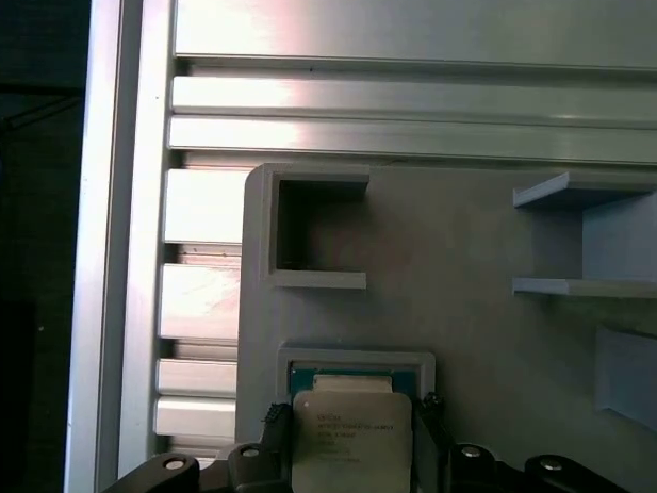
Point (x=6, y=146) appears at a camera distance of 41.0 inches.
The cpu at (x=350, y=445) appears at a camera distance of 5.8 inches.
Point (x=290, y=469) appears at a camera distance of 5.6 inches.
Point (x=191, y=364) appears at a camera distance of 6.9 inches.
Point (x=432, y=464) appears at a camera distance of 4.7 inches.
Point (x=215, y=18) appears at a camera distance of 7.1 inches.
